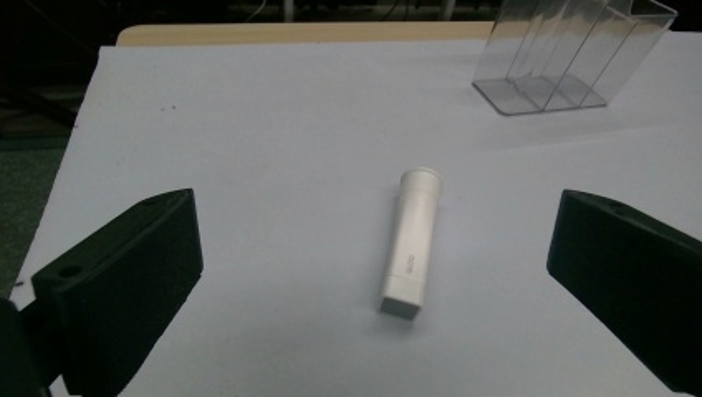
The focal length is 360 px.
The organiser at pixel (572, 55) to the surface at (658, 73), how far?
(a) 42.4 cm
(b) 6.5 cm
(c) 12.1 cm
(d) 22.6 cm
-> (d)
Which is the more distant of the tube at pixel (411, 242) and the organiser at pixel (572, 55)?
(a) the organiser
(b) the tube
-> (a)
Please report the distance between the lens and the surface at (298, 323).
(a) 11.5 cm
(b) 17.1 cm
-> (b)
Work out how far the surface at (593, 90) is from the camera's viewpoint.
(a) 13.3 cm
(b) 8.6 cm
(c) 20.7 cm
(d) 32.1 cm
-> (d)
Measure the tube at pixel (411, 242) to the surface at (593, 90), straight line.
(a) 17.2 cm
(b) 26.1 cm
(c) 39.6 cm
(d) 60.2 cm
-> (b)
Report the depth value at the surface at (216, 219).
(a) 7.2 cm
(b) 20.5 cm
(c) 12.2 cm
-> (b)
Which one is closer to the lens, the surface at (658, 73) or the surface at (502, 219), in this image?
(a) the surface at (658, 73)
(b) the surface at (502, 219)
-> (b)
